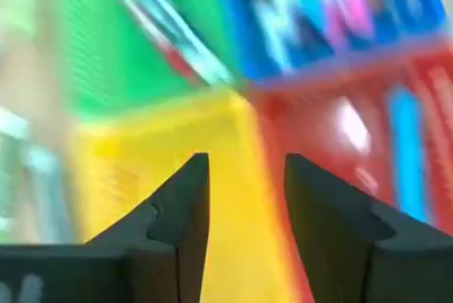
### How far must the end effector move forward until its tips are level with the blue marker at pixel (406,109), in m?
About 0.110 m along the axis.

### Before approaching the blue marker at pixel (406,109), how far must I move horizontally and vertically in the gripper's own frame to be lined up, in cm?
Shift 10.8 cm to the right and 2.6 cm down.

